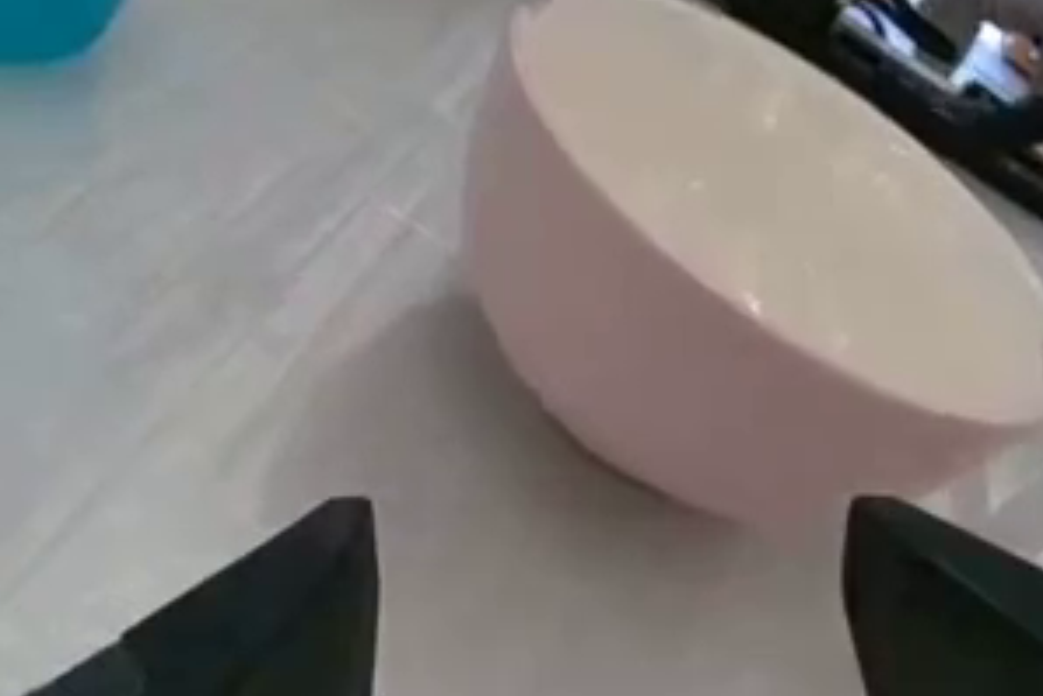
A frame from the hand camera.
Q: Does the bowl at (890, 341) measure less than 0.08 meters from side to side?
A: Nope
Q: I'd like the distance from the camera to the bowl at (890, 341). Use a full sentence.
A: The bowl at (890, 341) has a depth from the camera of 0.360 meters.
